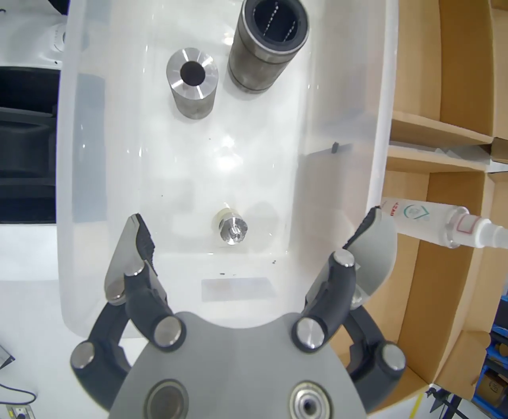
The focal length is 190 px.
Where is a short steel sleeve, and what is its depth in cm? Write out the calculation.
Pixel: (194, 80)
Opposite edges: (171, 90), (218, 75)
Size in pixels = √((218 - 171)² + (90 - 75)²) = 49 px
Real size ≈ 3.7 cm
Distance from the camera = focal length × real size / size in pixels = 190 × 3.7 / 49 = 14.3 cm
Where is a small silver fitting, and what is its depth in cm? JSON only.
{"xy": [231, 231], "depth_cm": 17.3}
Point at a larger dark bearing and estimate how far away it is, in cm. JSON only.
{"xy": [267, 43], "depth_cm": 12.6}
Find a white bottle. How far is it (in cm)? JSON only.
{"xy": [433, 225], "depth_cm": 16.6}
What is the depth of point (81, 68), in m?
0.091
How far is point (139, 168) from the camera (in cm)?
18.5
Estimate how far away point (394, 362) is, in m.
0.062
